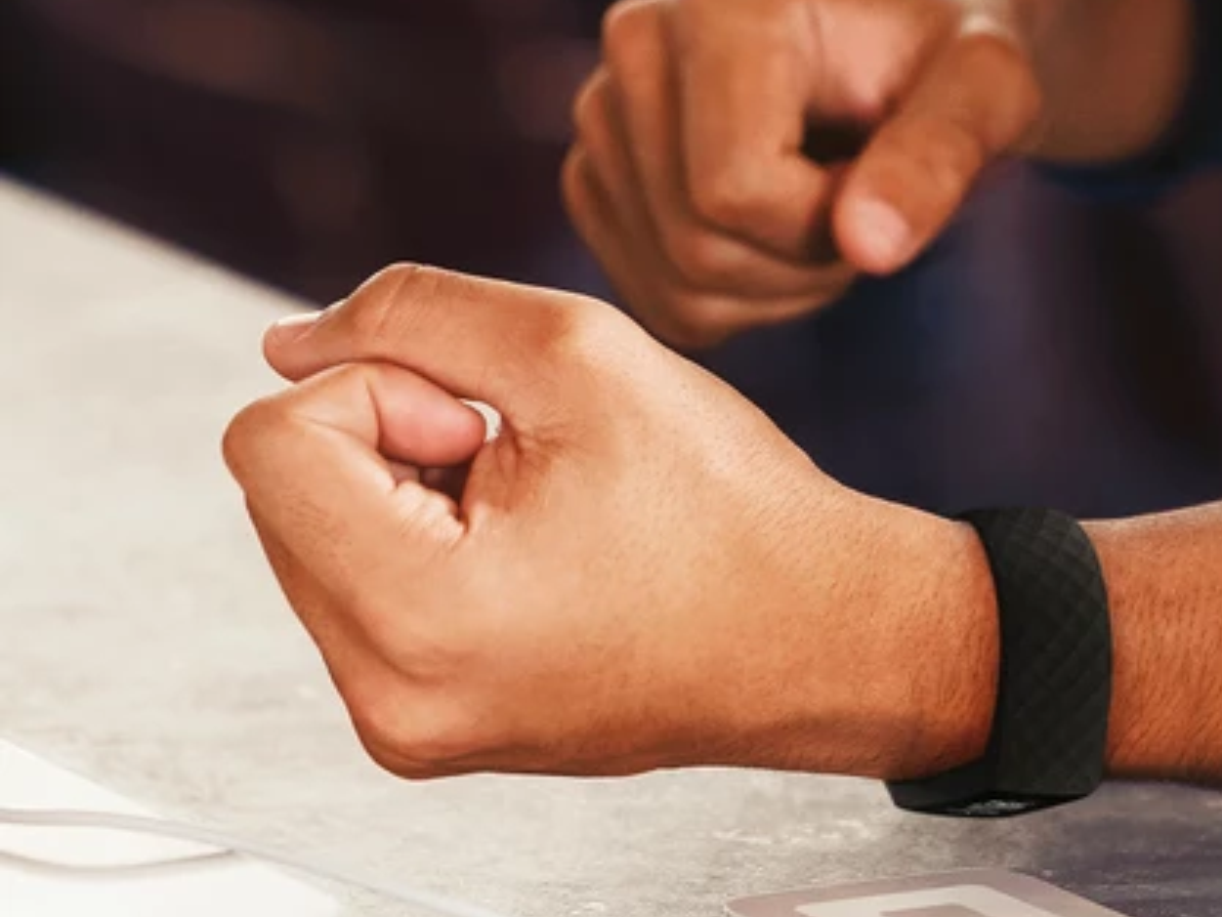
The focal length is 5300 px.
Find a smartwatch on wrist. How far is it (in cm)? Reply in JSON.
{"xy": [1035, 675], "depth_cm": 96.8}
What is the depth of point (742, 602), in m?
0.94
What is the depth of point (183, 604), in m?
1.17
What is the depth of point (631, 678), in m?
0.94
